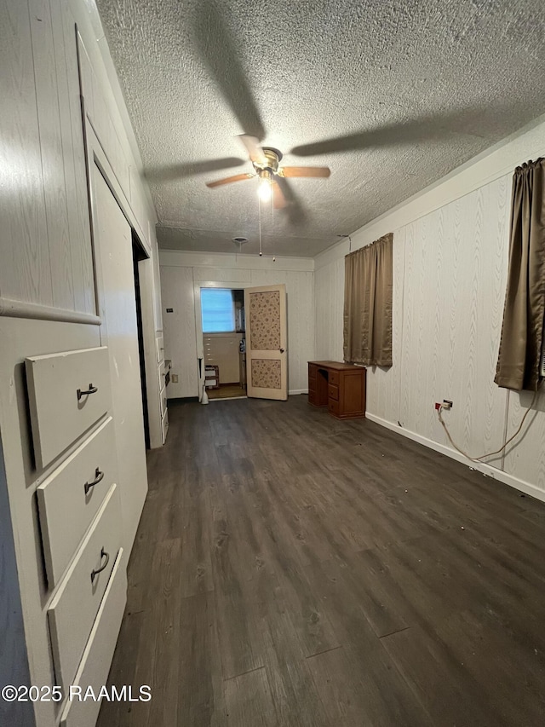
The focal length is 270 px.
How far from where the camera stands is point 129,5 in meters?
1.12

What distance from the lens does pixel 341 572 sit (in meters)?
1.34

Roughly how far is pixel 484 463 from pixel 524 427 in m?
0.46

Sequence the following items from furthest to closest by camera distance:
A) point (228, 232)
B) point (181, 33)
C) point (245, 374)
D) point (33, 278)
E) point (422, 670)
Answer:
point (245, 374) > point (228, 232) > point (181, 33) > point (422, 670) > point (33, 278)

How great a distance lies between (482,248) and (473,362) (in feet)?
3.03

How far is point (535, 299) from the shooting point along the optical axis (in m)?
1.81

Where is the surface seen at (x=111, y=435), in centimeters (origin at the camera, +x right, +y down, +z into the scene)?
(-63, 28, 107)

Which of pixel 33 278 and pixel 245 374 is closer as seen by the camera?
pixel 33 278

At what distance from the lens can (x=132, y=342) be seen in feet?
5.57

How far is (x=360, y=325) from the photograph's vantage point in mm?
3705

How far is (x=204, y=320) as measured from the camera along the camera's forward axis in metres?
5.86

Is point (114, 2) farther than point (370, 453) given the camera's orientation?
No

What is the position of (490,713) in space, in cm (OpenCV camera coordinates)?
(68, 109, 84)

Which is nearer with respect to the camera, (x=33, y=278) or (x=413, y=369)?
(x=33, y=278)

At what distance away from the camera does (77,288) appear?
0.87 meters

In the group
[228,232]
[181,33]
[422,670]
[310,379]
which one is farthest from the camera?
[310,379]

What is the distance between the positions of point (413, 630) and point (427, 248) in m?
2.88

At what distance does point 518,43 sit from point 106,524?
275 cm

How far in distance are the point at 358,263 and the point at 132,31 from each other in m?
3.07

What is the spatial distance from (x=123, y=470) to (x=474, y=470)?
2.64 metres

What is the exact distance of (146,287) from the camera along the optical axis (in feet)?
8.57

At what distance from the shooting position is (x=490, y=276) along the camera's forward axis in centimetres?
213

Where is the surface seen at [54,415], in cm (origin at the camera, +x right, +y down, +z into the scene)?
(-51, 12, 64)
